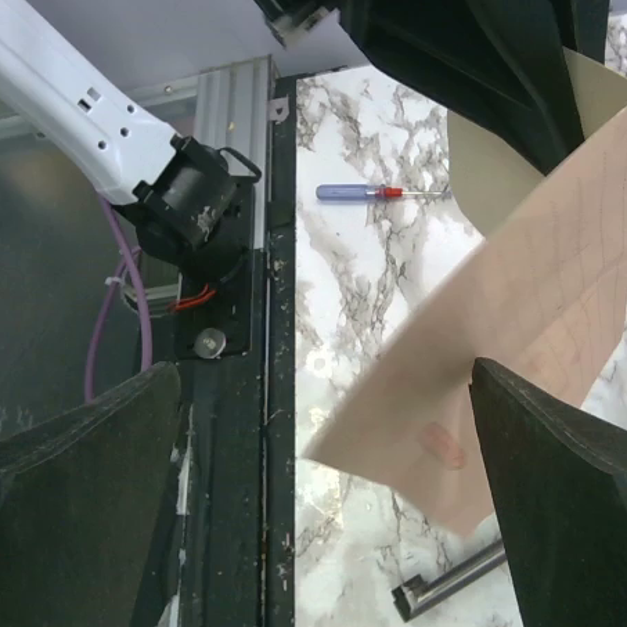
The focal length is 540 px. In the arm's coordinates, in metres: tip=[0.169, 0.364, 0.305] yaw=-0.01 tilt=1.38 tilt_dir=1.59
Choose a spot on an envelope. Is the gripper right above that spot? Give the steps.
Envelope: at (533, 302)
Going straight down, the gripper lands at: (412, 517)
Offset right in the picture ≈ 0.057 m
Offset up in the picture ≈ 0.013 m
Picture right, in the arm's axes = (cos(yaw), sin(yaw)) = (cos(-0.01), sin(-0.01)) = (1.000, -0.010)
Picture up, in the arm's axes = (-sin(yaw), cos(yaw)) = (0.010, 1.000)
Move = offset right × picture right + offset up × picture up = 0.057 × (1.000, -0.010) + 0.013 × (0.010, 1.000) = (0.057, 0.012) m
New position = tip + move = (0.169, 0.364) + (0.057, 0.012) = (0.226, 0.376) m
Distance to move = √(0.057² + 0.012²) = 0.058 m
Lined up (within 0.02 m)? 0.058 ≥ 0.02, so no
